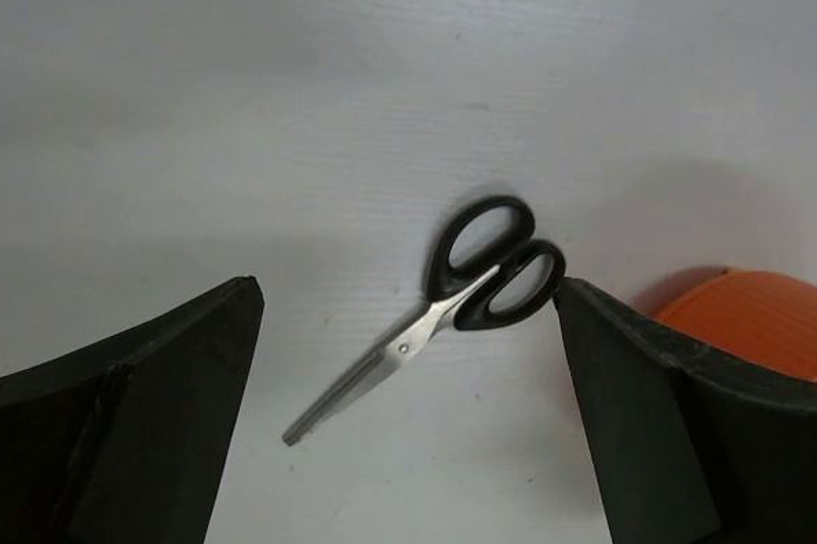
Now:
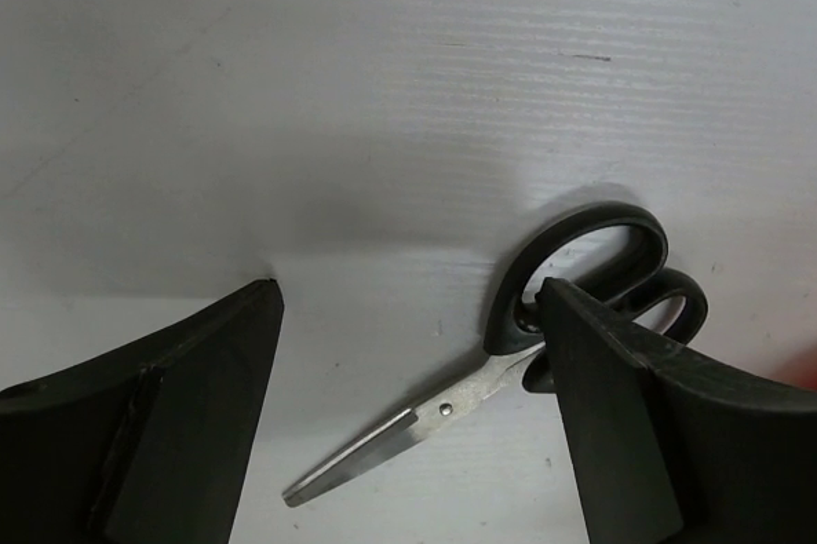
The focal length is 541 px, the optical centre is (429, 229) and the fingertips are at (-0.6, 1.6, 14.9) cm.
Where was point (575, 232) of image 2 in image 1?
[476, 212]
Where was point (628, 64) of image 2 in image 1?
[501, 109]
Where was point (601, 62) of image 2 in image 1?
[483, 109]
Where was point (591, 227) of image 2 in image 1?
[486, 209]
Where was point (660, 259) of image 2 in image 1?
[532, 228]
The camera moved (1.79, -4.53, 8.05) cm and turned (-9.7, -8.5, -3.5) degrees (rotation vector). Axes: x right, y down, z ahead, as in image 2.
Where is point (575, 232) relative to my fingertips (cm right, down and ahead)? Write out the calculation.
Match in image 1: (476, 212)
Lens distortion: small
With the camera's turn undone = (476, 212) rotated by (9.7, 8.5, 3.5) degrees = (564, 123)
Shift in y = 123 - 232 = -109 px
Pixels from centre = 123 - 229 = -106 px
Depth = (focal length * move down - pixels from centre * move ahead) / shift = (541 * (-4.53) - (-106) * 8.05) / (-109) = (-2450.73 - (-853.3)) / (-109) = -1597.43 / (-109) = 14.7 cm
Right of the camera = (x - centre x) * depth / focal length = (575 - 429) * 14.7 / 541 = 4.0 cm
Down from the camera = (y - centre y) * depth / focal length = (232 - 229) * 14.7 / 541 = 0.1 cm
From the fingertips = (right, down, depth) - fingertips = (4.0, 0.1, 14.7) - (-0.6, 1.6, 14.9) = (4.6, -1.5, -0.2) cm
If I closed now, would that point be between the fingertips? maybe
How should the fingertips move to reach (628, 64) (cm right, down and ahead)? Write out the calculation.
Match in image 1: (501, 109)
Lens distortion: small
With the camera's turn undone = (501, 109) rotated by (9.7, 8.5, 3.5) degrees = (602, 10)
Shift in y = 10 - 64 = -54 px
Pixels from centre = 10 - 229 = -219 px
Depth = (focal length * move down - pixels from centre * move ahead) / shift = (541 * (-4.53) - (-219) * 8.05) / (-54) = (-2450.73 - (-1762.95)) / (-54) = -687.78 / (-54) = 12.7 cm
Right of the camera = (x - centre x) * depth / focal length = (628 - 429) * 12.7 / 541 = 4.7 cm
Down from the camera = (y - centre y) * depth / focal length = (64 - 229) * 12.7 / 541 = -3.9 cm
From the fingertips = (right, down, depth) - fingertips = (4.7, -3.9, 12.7) - (-0.6, 1.6, 14.9) = (5.3, -5.5, -2.2) cm
If I closed now, would that point be between the fingertips? no
